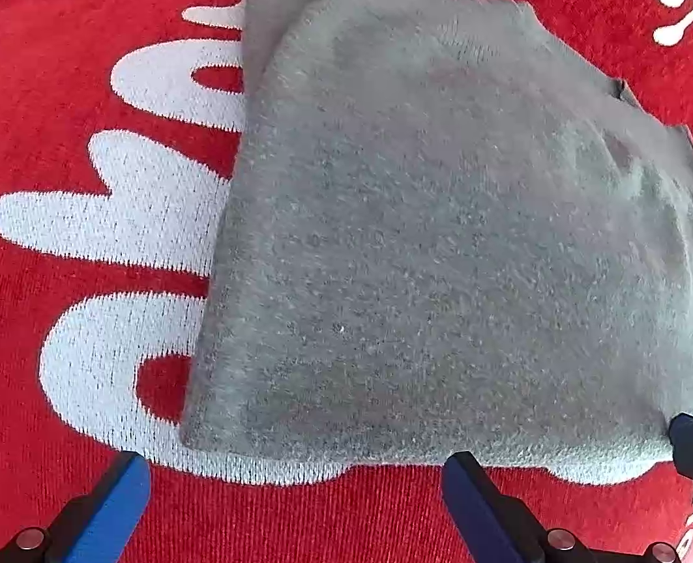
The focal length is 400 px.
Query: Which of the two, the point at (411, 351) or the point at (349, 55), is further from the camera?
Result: point at (349, 55)
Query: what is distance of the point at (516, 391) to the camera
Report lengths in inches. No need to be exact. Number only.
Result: 6
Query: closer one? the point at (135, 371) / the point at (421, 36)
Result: point at (135, 371)
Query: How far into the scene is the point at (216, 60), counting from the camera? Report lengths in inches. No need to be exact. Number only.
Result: 7
